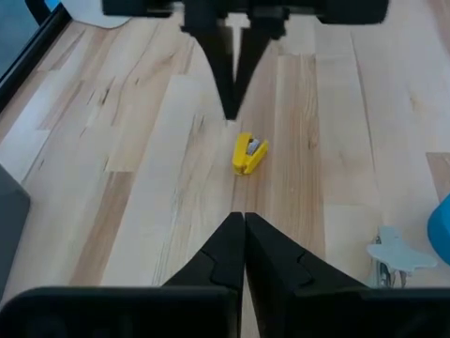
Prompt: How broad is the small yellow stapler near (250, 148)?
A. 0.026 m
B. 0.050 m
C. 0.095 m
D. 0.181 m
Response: A

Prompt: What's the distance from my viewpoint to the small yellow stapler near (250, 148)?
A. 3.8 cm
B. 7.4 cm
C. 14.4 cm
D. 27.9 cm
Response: D

